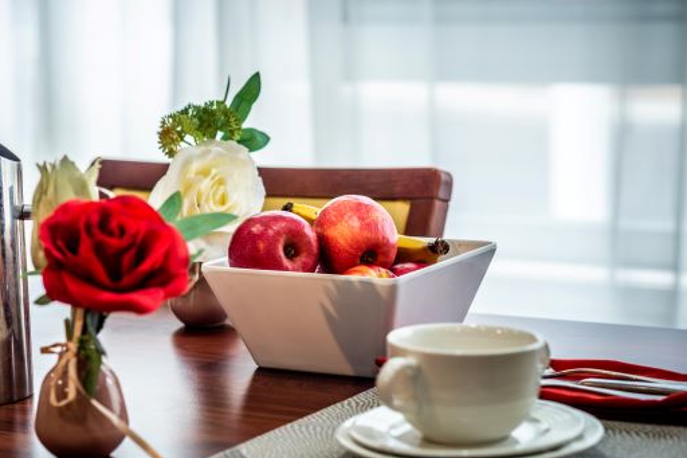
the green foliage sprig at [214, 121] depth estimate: 150 centimetres.
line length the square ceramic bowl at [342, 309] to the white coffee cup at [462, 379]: 28 centimetres.
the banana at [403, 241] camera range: 148 centimetres.
